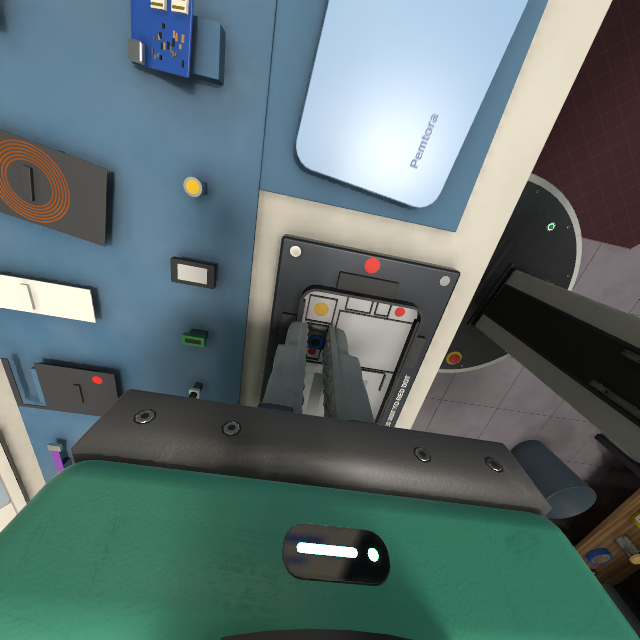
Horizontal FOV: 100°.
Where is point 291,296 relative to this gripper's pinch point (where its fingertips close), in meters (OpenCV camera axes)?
(-0.015, -0.026, -0.001)

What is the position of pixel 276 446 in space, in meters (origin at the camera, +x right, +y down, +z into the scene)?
(-0.011, 0.031, 0.065)

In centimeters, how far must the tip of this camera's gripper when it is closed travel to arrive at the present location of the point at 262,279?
5.1

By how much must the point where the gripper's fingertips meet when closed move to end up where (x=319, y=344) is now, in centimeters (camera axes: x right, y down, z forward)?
(0.2, 0.3, -0.4)

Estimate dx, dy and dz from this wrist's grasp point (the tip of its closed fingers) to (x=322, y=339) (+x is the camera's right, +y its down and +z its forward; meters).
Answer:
(0.004, 0.000, -0.005)

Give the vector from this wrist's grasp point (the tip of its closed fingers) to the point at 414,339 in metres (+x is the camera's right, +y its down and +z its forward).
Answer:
(0.062, 0.000, 0.003)

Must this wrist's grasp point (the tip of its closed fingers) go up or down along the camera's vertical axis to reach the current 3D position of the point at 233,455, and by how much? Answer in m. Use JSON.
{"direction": "down", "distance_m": 0.019}

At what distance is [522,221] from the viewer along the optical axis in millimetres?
661

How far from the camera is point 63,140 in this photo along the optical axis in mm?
134

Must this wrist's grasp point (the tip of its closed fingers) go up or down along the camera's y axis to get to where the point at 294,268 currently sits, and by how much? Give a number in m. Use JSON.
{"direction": "up", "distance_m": 0.042}

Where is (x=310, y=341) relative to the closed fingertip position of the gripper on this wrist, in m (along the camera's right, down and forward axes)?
(-0.003, 0.001, -0.005)

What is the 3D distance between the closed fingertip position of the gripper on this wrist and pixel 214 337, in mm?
72

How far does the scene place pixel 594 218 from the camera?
0.92 metres

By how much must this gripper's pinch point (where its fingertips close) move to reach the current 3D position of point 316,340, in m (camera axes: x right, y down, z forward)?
(0.001, 0.000, -0.006)

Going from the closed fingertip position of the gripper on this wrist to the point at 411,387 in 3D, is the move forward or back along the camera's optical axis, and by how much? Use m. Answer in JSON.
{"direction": "forward", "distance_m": 0.031}

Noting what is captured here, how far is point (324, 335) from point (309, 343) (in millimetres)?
10

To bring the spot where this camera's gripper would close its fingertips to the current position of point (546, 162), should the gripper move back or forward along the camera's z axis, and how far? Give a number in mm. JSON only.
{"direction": "forward", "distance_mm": 677}

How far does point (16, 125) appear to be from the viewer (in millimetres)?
131
